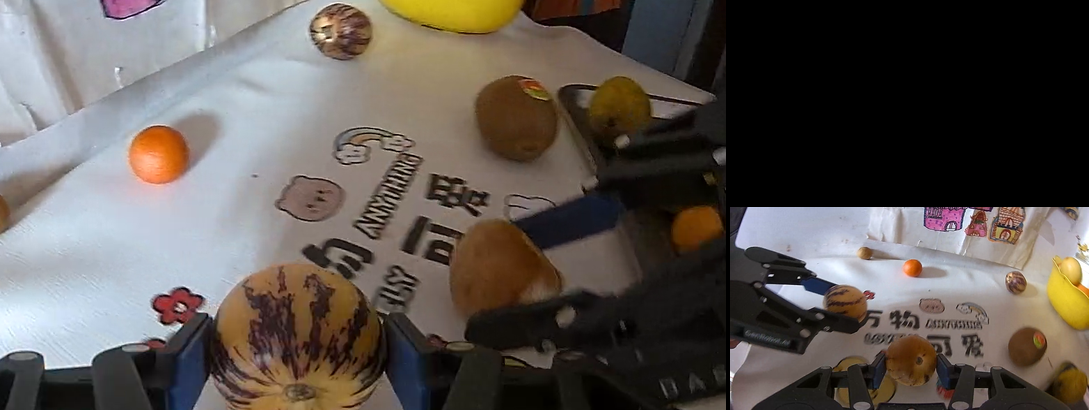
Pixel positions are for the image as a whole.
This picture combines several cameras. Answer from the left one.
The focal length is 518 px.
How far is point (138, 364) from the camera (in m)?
0.10
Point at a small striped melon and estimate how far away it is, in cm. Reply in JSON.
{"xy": [339, 32], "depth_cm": 40.9}
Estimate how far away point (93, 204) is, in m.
0.26
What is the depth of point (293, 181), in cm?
28.9
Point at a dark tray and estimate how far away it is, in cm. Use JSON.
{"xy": [582, 128], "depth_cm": 34.8}
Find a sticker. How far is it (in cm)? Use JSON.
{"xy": [535, 89], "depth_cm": 30.4}
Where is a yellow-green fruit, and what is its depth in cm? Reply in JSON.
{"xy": [618, 105], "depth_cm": 31.8}
